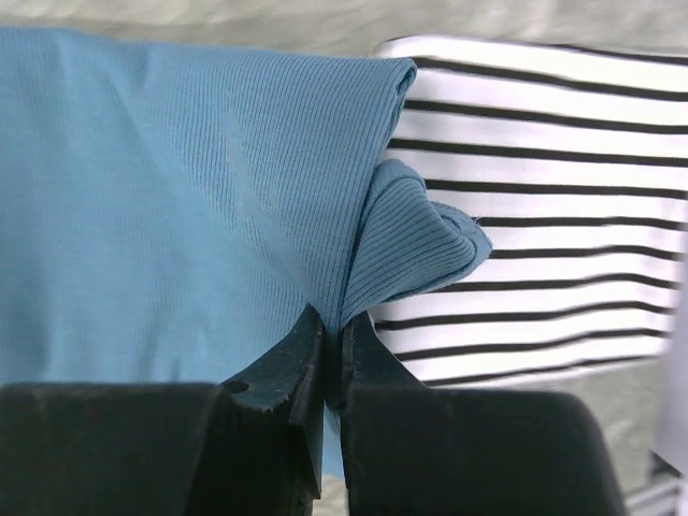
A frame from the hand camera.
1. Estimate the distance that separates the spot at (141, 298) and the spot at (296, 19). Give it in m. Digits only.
0.146
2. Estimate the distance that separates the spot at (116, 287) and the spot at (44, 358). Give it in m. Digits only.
0.049
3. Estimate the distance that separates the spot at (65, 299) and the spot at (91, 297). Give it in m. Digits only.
0.011
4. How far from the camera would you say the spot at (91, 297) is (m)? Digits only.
0.190
